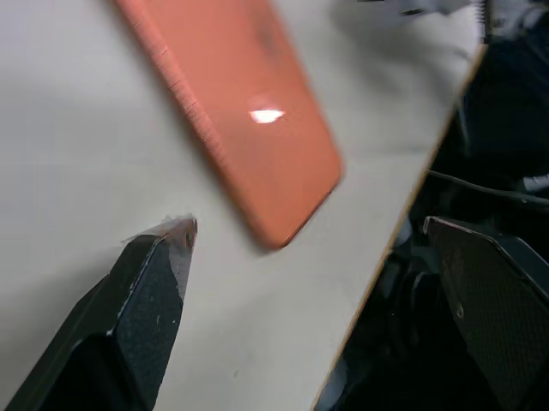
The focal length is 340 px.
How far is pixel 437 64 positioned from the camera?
0.939ft

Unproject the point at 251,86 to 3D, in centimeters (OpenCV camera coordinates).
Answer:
(-1.0, -5.2, 14.4)

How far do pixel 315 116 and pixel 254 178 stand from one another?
2.10 inches

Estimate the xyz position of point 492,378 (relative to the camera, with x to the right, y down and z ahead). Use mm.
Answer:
(46, 37, 71)

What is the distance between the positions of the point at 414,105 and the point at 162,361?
25.1 centimetres

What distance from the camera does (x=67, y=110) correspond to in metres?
0.10

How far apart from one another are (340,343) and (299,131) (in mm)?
117

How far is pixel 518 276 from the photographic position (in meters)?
0.06

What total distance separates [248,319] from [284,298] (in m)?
0.02

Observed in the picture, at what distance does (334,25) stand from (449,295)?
6.57 inches

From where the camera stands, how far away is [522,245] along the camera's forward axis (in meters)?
0.07

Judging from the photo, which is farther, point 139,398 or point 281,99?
point 281,99

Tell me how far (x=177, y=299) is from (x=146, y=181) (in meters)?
0.05

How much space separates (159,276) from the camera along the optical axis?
7.2 centimetres

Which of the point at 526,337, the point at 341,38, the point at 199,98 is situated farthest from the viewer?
the point at 341,38

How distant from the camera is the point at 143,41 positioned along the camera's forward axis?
11.7 cm

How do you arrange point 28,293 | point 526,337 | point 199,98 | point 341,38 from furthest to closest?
point 341,38 > point 199,98 > point 28,293 > point 526,337

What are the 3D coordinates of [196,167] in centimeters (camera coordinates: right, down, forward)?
(-3.0, -1.5, 13.0)

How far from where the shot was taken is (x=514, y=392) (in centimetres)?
6.5

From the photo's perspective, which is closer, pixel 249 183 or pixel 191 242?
pixel 191 242

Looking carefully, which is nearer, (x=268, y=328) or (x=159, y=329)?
(x=159, y=329)

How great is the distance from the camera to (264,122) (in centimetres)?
14.7

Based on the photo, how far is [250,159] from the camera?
0.459 feet
